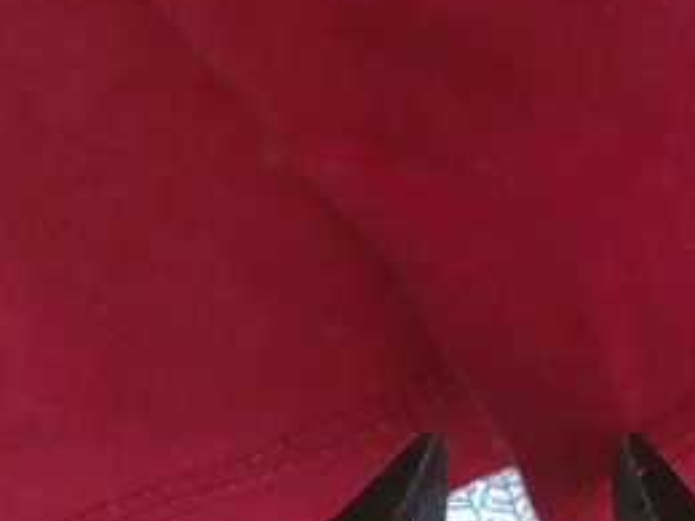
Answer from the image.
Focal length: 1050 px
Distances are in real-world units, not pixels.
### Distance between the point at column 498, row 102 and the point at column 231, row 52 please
1.3 inches

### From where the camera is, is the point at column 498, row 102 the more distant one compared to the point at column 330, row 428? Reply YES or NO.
NO

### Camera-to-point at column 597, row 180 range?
5.6 inches

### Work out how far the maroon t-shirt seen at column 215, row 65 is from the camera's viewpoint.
5.3 inches

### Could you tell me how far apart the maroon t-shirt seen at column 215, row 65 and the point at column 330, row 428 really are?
2.3 inches

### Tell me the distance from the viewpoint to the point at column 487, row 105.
5.4 inches

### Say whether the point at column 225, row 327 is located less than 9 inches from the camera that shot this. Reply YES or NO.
YES

